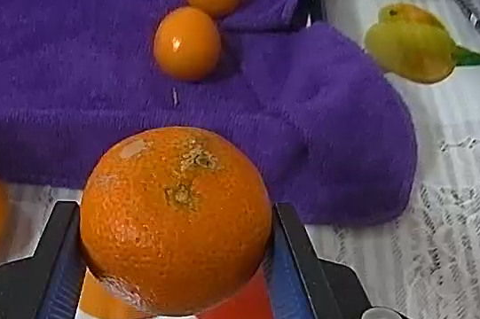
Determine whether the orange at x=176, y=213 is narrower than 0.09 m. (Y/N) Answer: Y
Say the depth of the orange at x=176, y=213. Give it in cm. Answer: 10.0 cm
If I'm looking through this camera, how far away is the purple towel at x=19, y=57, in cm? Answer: 28.6 cm
